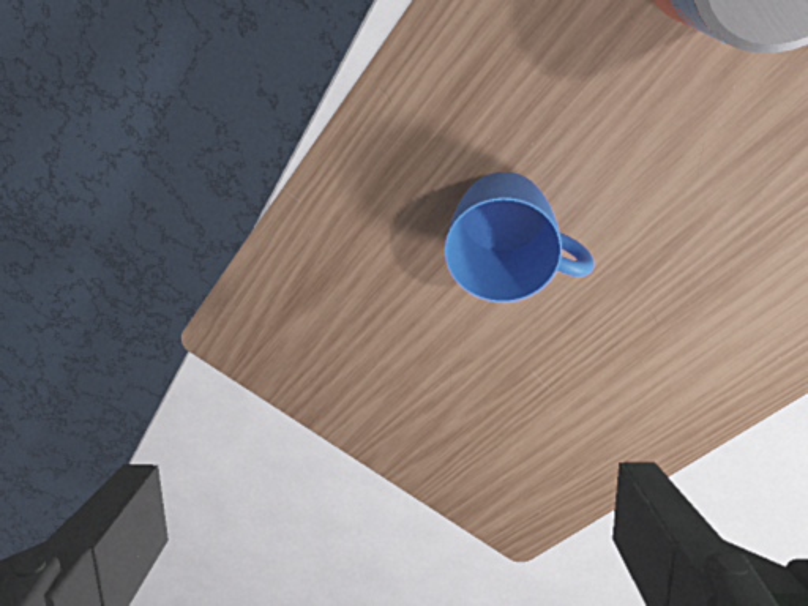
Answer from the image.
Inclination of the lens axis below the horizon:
58°
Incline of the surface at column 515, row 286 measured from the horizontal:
88°
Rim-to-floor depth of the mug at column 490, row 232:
61 mm
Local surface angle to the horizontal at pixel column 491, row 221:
0°
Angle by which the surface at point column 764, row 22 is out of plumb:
90°
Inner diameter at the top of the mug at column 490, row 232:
69 mm
